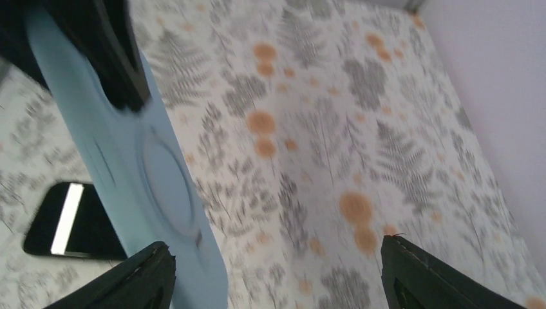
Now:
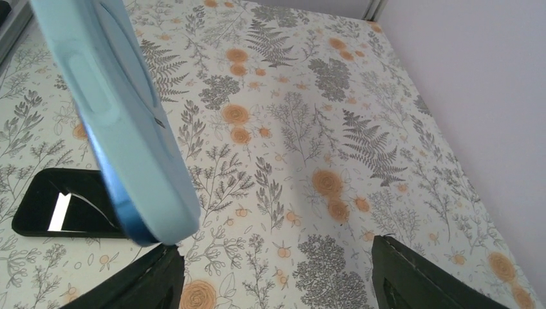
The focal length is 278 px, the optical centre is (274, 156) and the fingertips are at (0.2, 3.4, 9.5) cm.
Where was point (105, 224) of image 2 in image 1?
[117, 247]
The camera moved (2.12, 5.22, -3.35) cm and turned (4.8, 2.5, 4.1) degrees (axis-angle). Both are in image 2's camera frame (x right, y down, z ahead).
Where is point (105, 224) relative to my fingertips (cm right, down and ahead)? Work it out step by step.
Match in image 1: (117, 247)
Lens distortion: small
Corrected for the turn = (117, 247) rotated by (-4.8, -2.5, -4.1) degrees = (103, 289)
Shift in y = 289 - 224 = 65 px
Pixels from centre = 289 - 156 = 133 px
Depth = (focal length * move down - pixels from centre * move ahead) / shift = (278 * 5.22 - 133 * (-3.35)) / 65 = (1451.16 - (-445.55)) / 65 = 1896.71 / 65 = 29.2 cm
Right of the camera: about -18.0 cm
Down from the camera: about 7.2 cm
From the fingertips = (right, down, depth) - fingertips = (-18.0, 7.2, 29.2) - (0.2, 3.4, 9.5) = (-18.2, 3.8, 19.7) cm
Between the fingers? no
